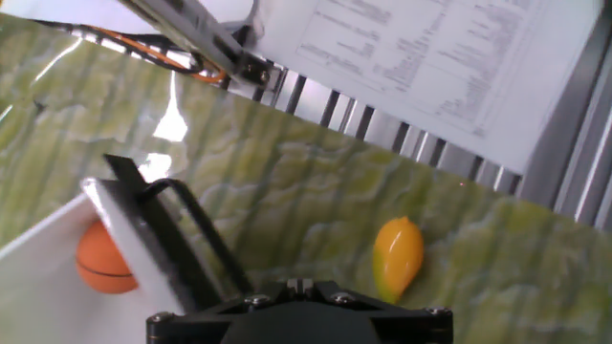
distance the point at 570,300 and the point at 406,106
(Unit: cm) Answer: 23.6
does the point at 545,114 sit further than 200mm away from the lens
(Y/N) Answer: Y.
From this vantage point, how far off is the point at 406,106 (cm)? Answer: 43.7
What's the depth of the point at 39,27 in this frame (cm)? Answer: 50.1
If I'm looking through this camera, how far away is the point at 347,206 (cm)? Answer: 43.8
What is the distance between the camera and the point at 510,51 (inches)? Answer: 16.8
